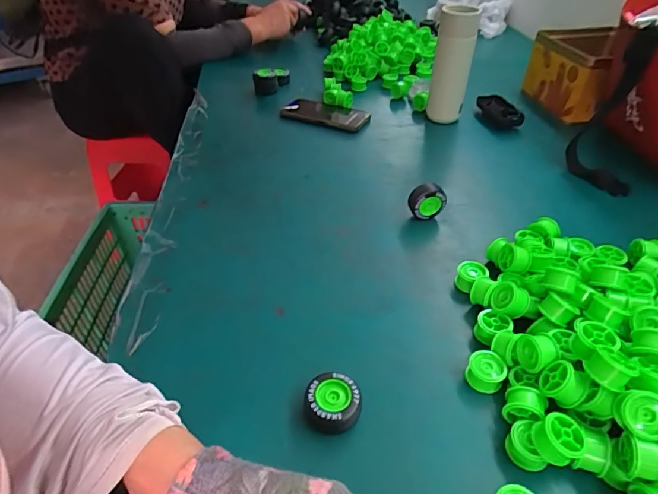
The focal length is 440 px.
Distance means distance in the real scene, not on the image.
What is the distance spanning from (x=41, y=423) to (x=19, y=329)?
7.8 cm

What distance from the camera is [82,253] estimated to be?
105.0 centimetres

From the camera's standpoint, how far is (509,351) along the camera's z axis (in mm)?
414

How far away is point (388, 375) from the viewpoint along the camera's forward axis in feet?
1.416

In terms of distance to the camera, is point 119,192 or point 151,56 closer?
point 151,56

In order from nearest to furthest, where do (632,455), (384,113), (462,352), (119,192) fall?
(632,455), (462,352), (384,113), (119,192)

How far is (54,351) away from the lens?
1.071 feet

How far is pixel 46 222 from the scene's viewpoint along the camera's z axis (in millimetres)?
1814

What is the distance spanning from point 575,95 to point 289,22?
2.439 feet

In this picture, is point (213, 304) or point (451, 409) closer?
point (451, 409)

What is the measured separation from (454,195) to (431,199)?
0.286 ft

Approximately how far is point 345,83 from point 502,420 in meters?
0.830

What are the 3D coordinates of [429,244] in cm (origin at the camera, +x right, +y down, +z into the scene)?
(13.1, -0.3, 57.7)

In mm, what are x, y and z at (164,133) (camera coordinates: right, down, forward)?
(-400, -277, 1073)

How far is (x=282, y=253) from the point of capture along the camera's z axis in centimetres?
56.6

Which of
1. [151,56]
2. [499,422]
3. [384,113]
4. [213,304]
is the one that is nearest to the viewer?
[499,422]

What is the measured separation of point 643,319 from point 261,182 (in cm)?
52.4

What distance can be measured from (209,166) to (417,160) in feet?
1.148

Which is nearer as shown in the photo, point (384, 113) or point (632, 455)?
point (632, 455)

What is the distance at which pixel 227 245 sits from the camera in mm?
577

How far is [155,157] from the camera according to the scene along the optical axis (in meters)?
1.374

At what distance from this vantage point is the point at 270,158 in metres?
0.784

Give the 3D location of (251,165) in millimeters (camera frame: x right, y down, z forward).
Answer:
(-134, -141, 759)
